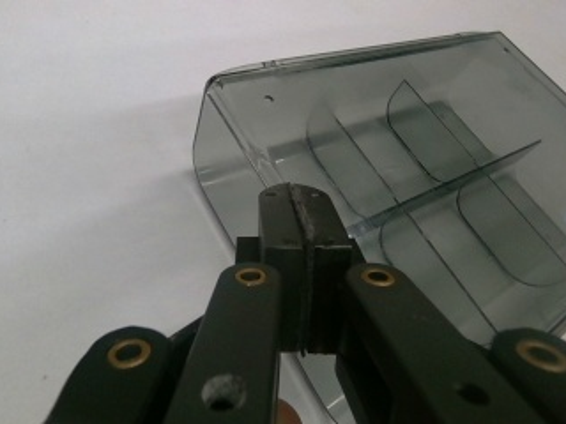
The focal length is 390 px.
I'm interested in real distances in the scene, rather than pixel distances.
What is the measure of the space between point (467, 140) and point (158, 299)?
187mm

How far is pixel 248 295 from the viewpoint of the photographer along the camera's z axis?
6.7cm

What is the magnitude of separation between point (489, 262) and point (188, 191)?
14.5 centimetres

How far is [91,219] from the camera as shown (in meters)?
0.137

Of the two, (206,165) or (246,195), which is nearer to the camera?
(246,195)

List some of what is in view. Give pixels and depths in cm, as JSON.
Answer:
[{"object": "box", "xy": [443, 166], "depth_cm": 21.1}]

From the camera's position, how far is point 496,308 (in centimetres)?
17.3

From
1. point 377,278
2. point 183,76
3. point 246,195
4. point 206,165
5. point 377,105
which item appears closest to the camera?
point 377,278

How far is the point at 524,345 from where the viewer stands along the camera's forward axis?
0.196 feet

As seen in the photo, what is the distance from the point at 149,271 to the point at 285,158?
8.4 centimetres

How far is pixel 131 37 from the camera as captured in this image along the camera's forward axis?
0.629 feet

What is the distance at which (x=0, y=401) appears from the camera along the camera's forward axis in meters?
0.102

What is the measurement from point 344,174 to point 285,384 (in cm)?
10.4

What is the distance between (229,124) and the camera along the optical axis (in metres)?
0.125

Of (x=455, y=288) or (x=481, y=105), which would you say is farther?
(x=481, y=105)

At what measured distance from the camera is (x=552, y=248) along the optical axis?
7.98 inches

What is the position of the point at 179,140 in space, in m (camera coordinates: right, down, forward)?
(-0.047, -0.032, 0.170)

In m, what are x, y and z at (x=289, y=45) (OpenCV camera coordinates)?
(0.003, -0.102, 0.235)
